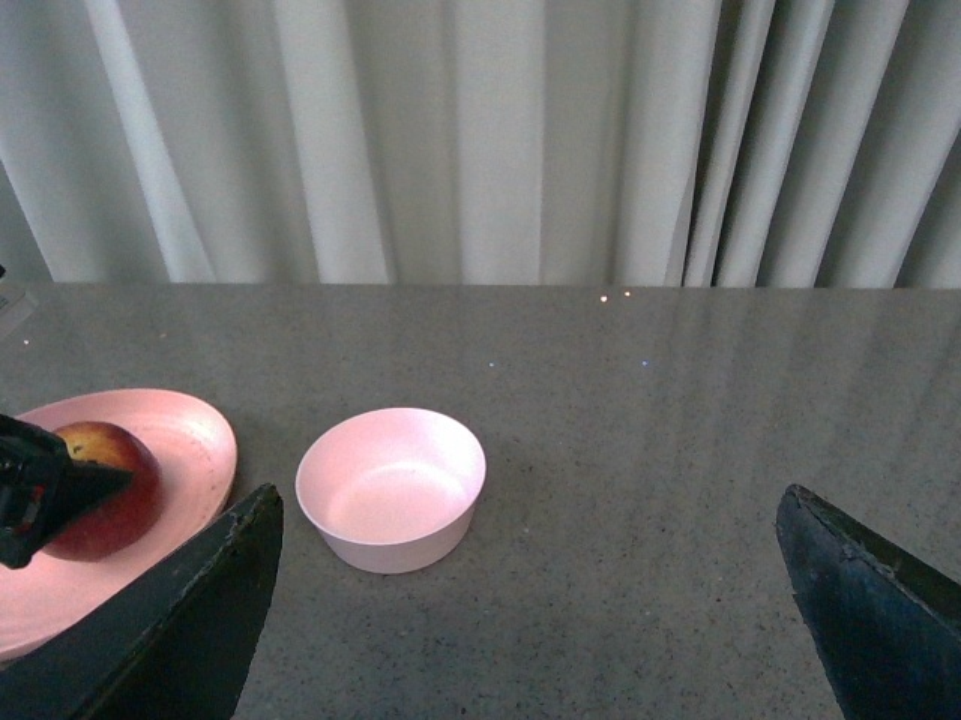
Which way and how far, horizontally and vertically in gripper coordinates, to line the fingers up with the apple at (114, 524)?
23.4 cm to the left and 19.7 cm down

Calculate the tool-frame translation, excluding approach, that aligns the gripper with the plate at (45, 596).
26.8 cm to the left and 22.5 cm down

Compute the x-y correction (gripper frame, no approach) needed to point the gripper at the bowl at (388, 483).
7.6 cm to the left and 22.0 cm down

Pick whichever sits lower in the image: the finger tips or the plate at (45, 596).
the plate at (45, 596)

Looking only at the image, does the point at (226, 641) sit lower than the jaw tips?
yes

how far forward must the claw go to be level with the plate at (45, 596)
16.0 cm

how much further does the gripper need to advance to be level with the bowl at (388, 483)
25.6 cm

